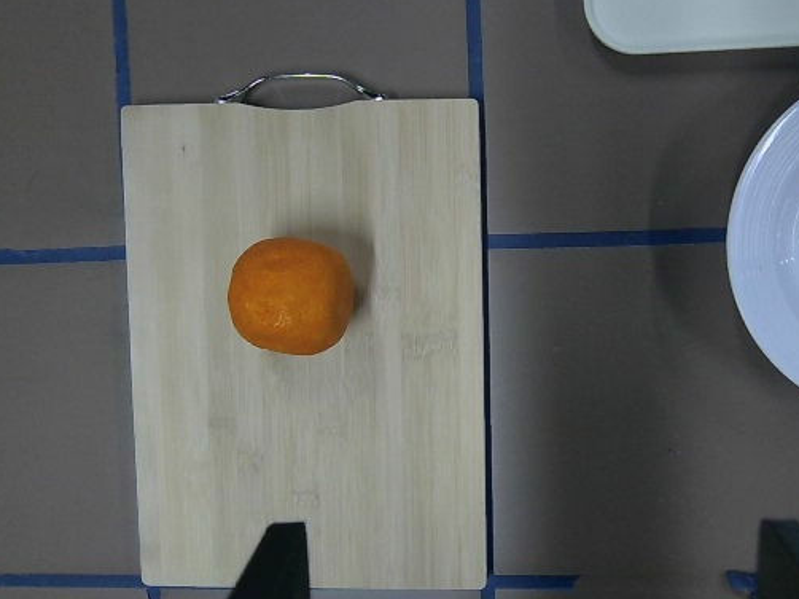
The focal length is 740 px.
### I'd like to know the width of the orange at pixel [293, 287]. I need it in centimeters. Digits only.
7.4

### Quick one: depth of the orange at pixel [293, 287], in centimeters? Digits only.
42.7

